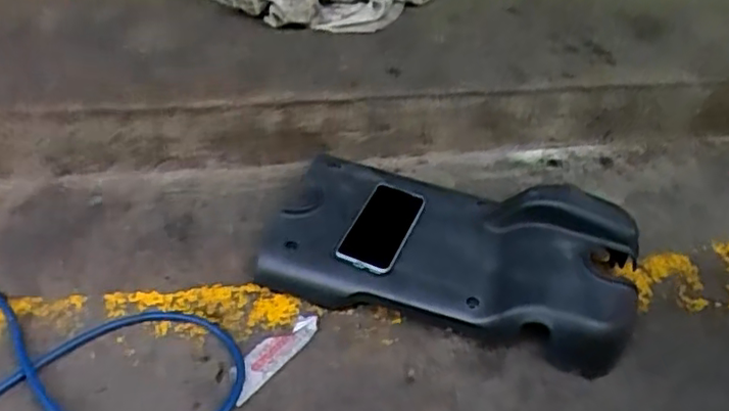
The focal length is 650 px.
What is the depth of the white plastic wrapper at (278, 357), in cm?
80.8
